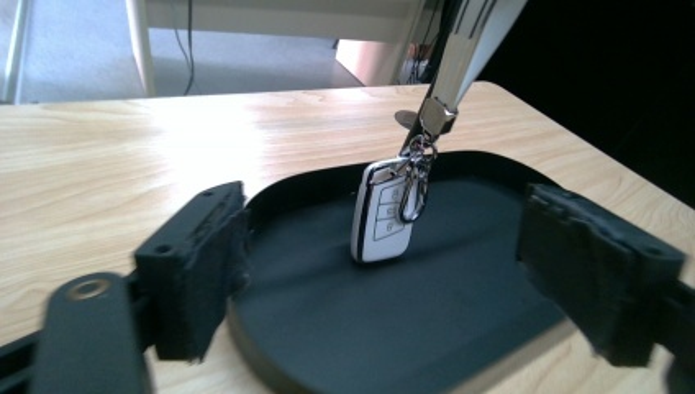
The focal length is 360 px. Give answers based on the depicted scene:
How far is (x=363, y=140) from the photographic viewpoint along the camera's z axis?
35.1cm

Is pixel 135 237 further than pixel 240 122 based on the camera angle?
No

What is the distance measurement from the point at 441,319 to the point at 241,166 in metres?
0.181

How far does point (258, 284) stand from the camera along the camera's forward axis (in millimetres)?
202

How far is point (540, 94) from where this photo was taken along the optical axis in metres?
1.198

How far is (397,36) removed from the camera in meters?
1.714

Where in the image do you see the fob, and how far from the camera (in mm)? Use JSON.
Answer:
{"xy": [382, 217], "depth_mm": 215}

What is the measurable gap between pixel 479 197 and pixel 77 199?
0.989 ft

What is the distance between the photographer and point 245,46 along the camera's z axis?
212.6 centimetres

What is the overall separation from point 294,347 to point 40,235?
153 mm

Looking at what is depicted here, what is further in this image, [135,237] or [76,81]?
[76,81]

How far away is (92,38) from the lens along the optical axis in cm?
172.6

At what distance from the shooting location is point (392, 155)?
13.52 inches

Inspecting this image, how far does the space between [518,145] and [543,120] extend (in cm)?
12.3

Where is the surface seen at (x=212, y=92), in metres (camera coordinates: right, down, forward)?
(-0.626, -0.483, 1.639)

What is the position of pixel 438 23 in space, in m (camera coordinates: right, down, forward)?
(0.416, -0.796, 1.626)

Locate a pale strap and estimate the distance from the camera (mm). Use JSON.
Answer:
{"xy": [458, 50], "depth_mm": 167}

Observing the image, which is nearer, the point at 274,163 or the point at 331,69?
the point at 274,163

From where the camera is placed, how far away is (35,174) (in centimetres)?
22.4
